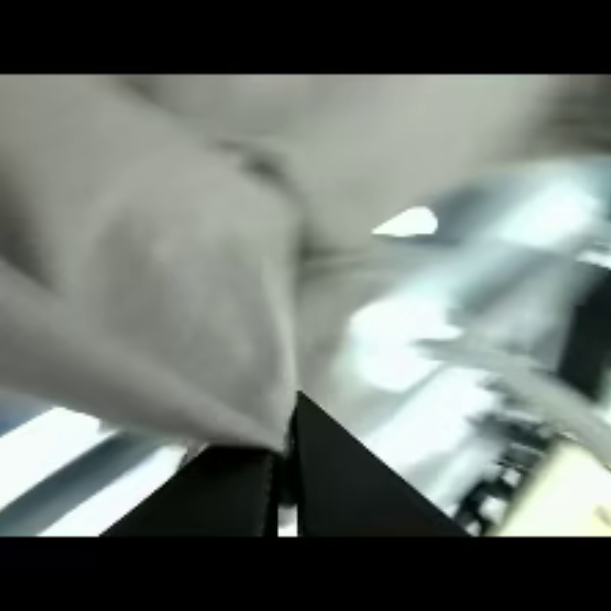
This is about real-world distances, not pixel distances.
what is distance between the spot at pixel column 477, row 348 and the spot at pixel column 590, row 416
around 0.105 meters
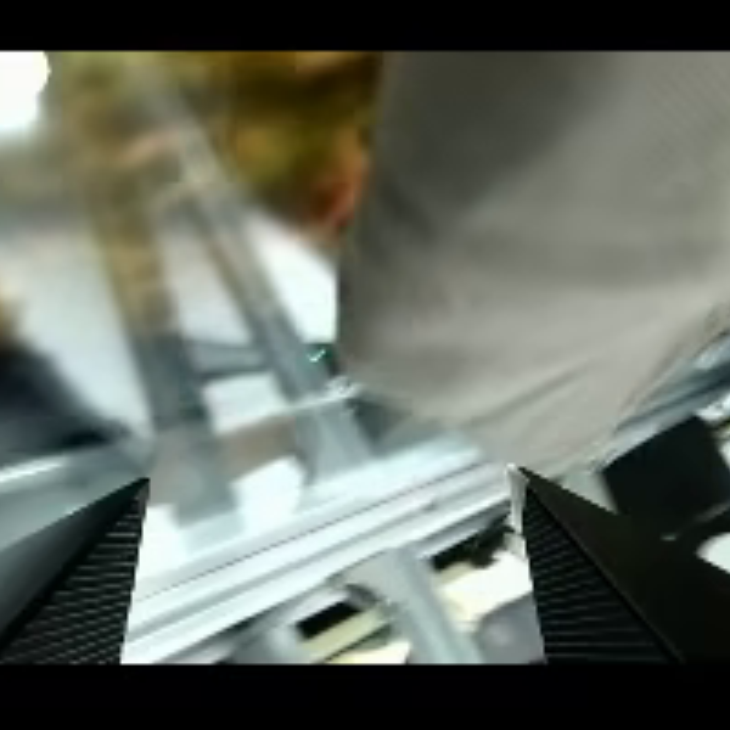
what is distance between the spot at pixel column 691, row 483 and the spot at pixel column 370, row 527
around 0.348 meters
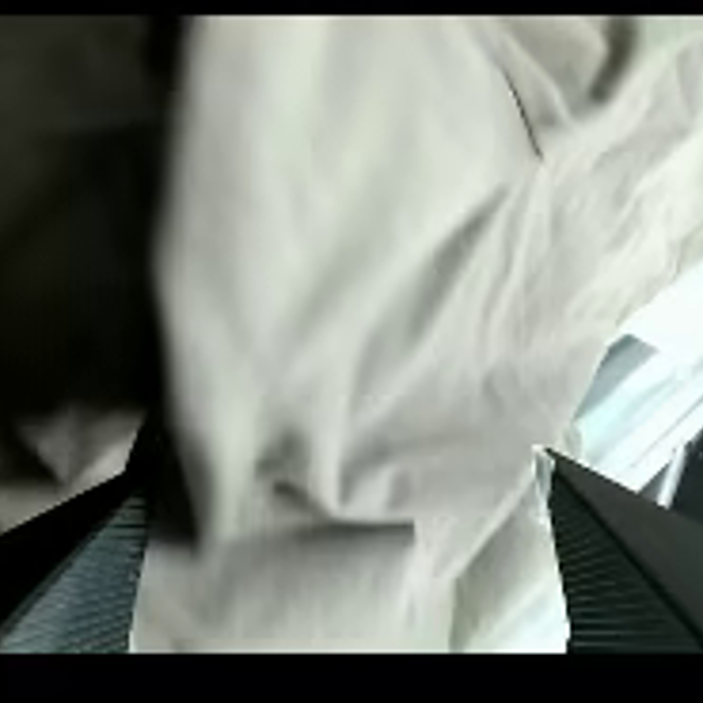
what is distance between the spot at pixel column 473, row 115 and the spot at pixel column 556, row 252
around 0.104 meters
